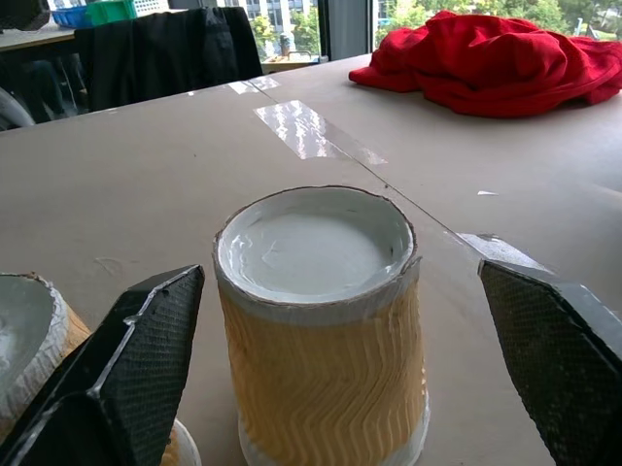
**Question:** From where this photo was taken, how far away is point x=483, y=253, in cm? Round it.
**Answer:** about 20 cm

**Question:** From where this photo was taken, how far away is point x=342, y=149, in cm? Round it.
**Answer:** about 34 cm

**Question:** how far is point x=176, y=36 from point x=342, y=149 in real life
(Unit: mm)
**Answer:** about 811 mm

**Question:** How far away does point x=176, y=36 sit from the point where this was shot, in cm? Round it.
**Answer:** about 94 cm

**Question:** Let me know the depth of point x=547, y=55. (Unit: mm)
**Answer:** about 324 mm

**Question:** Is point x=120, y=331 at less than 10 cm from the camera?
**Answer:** yes

